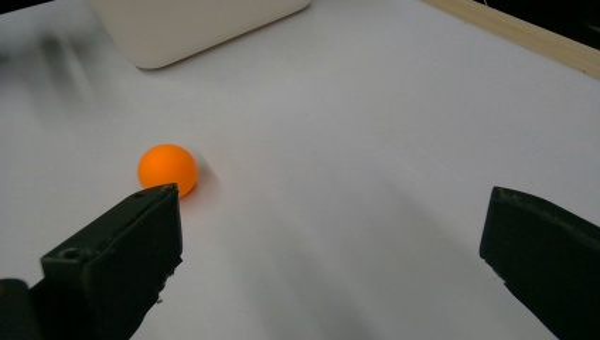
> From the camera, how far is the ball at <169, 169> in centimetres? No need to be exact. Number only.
21
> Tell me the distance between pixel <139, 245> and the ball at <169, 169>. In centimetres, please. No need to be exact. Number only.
15
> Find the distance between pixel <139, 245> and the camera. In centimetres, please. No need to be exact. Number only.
7
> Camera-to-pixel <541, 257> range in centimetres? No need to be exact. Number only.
6
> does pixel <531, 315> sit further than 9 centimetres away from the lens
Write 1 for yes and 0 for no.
1
